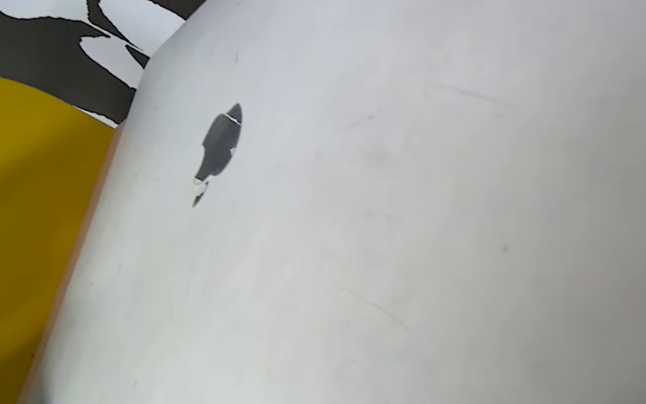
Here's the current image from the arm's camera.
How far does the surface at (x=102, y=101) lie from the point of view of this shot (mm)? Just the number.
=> 620
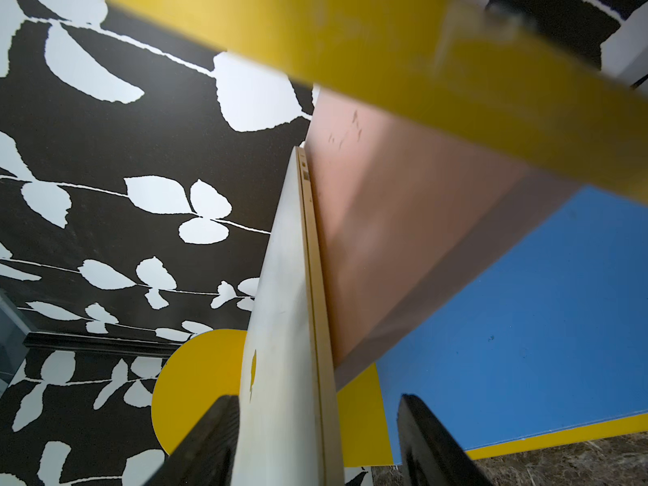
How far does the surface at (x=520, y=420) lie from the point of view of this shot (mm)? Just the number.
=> 290
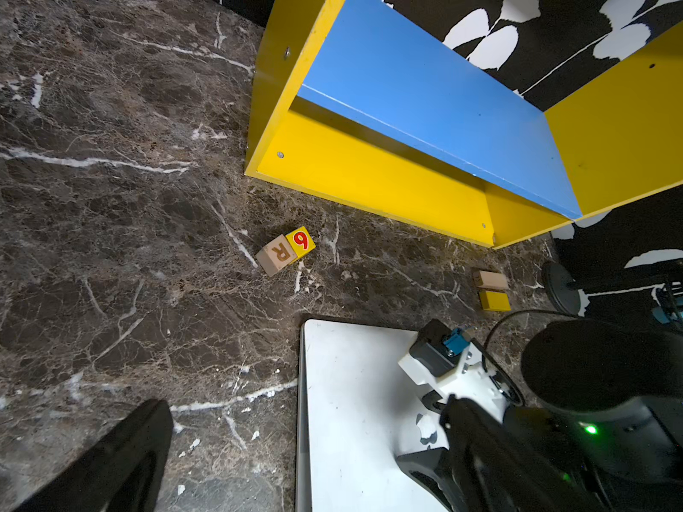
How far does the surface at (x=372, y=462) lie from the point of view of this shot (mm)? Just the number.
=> 325
